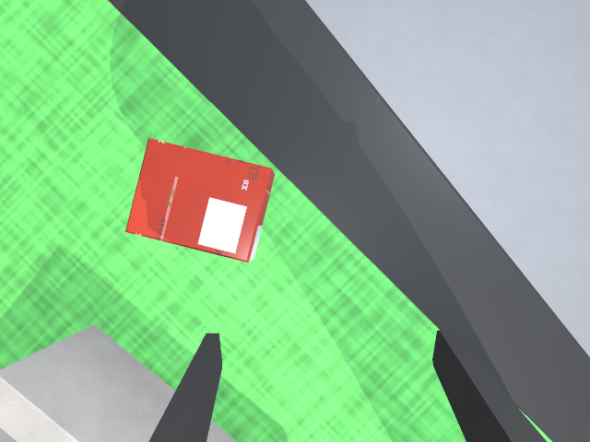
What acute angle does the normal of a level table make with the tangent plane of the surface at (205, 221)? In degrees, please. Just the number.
90

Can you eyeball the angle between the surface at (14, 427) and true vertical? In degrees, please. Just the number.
90

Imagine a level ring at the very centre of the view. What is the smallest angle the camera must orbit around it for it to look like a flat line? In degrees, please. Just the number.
89

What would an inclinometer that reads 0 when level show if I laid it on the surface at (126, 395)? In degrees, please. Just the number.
90

